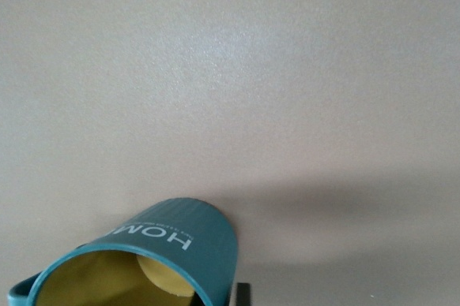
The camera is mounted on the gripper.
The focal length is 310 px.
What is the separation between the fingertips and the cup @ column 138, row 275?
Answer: About 7.5 centimetres.
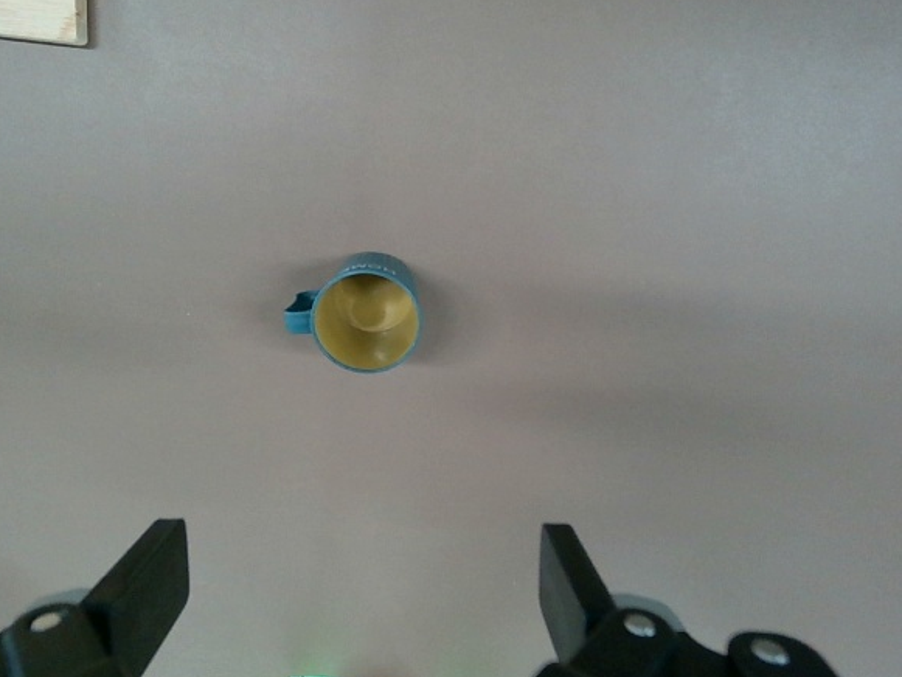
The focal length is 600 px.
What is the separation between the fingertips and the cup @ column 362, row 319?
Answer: About 38.8 centimetres.
